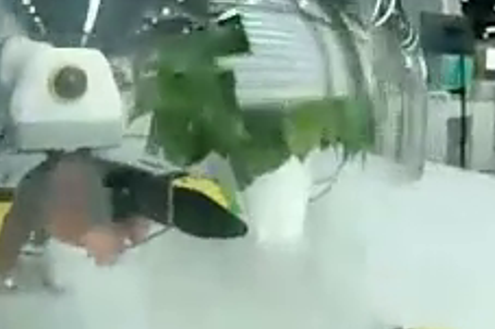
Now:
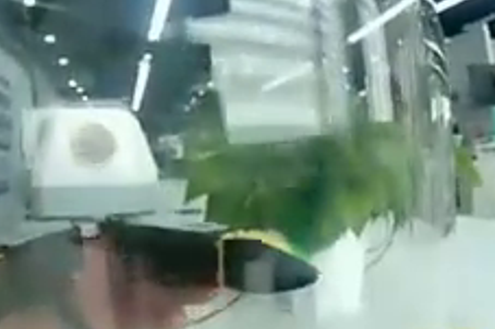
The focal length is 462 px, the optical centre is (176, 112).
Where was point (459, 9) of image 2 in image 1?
out of view
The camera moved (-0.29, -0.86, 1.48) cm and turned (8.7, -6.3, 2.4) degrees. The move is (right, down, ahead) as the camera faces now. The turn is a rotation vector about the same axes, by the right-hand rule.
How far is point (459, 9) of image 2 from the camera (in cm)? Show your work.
Match in image 1: out of view, so can't triangulate
Estimated depth ~ 424.4 cm
